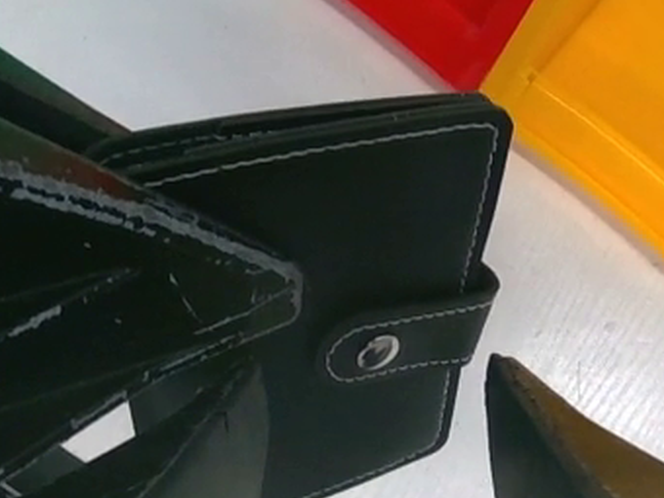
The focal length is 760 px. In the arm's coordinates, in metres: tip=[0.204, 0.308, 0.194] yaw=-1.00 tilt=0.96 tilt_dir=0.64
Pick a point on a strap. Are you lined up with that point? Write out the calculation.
Strap: at (387, 342)
Going straight down, the gripper lands at: (383, 370)
Gap right in the picture ≈ 0.002 m
Gap up in the picture ≈ 0.006 m
Picture right, in the arm's axes = (cos(yaw), sin(yaw)) = (cos(-1.00), sin(-1.00)) = (0.540, -0.841)
Picture up, in the arm's axes = (-sin(yaw), cos(yaw)) = (0.841, 0.540)
Move = gap right · picture right + gap up · picture up = 0.002 · (0.540, -0.841) + 0.006 · (0.841, 0.540) = (0.006, 0.002) m
Goal = tip + move = (0.204, 0.308) + (0.006, 0.002) = (0.210, 0.310) m
Distance to move = √(0.006² + 0.002²) = 0.006 m
Lined up (within 0.02 m)? 0.006 < 0.02, so yes
